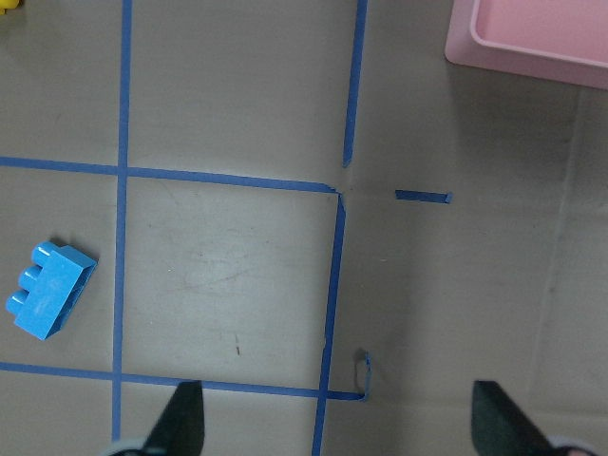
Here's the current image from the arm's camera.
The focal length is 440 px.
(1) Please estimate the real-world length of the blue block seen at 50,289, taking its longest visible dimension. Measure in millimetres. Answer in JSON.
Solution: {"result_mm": 104}
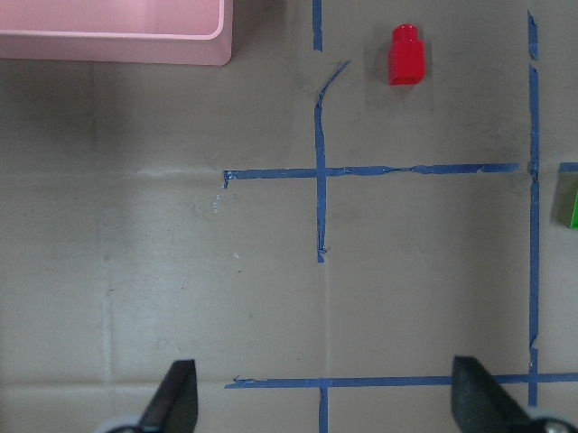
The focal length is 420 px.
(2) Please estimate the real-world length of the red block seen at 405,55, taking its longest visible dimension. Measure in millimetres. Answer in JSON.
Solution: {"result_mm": 63}
